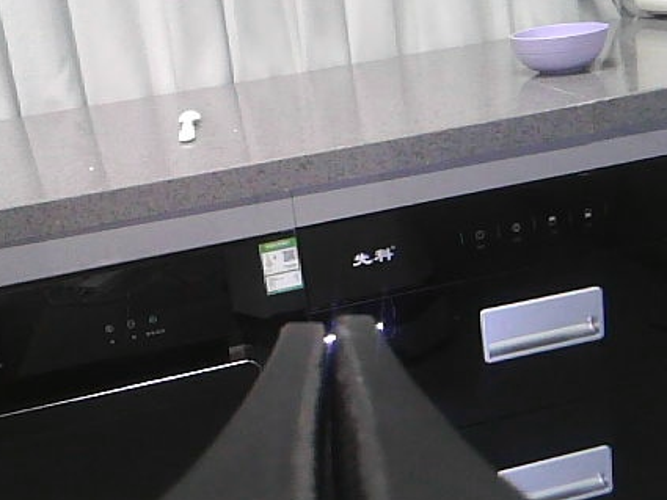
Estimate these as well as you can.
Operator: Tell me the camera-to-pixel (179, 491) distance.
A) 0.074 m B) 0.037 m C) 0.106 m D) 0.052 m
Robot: A) 0.074 m
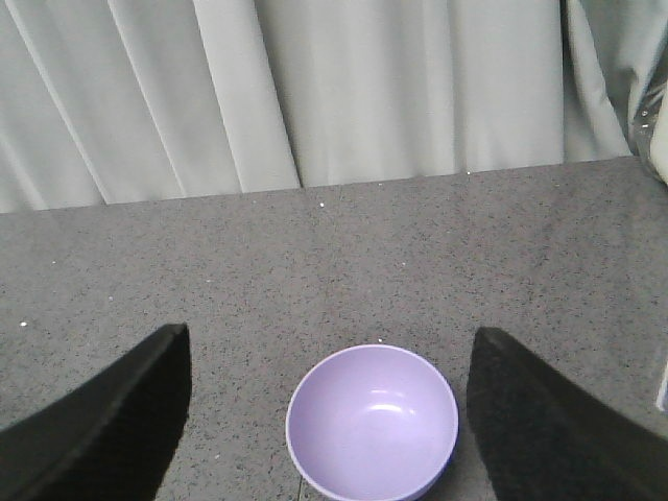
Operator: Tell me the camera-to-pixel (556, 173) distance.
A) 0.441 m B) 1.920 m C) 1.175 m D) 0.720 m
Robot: D) 0.720 m
